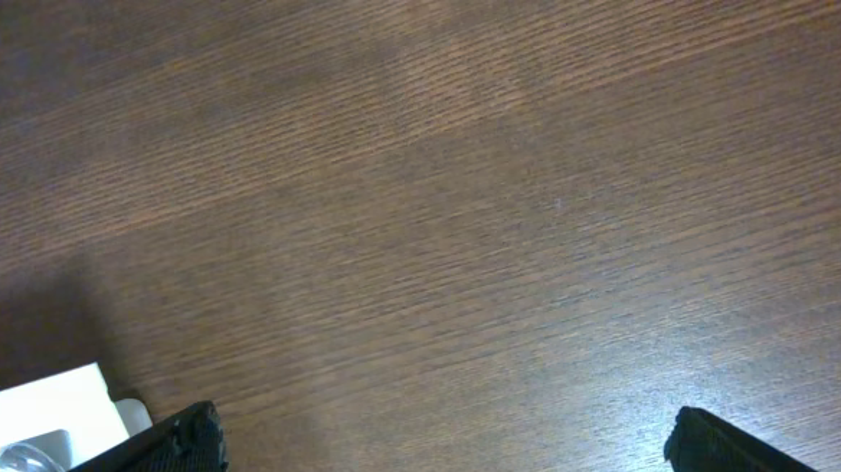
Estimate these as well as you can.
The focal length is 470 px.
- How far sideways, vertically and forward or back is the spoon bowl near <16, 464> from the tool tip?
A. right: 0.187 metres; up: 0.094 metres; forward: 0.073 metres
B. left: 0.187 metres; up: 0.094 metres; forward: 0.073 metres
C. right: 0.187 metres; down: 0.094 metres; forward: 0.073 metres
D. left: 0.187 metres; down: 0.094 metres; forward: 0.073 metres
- D
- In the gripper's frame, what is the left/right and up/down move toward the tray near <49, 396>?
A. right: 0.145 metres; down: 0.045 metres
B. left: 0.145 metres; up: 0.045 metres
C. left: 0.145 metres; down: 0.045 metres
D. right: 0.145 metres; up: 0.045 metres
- C
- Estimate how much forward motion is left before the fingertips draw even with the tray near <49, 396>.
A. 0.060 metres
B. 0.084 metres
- A
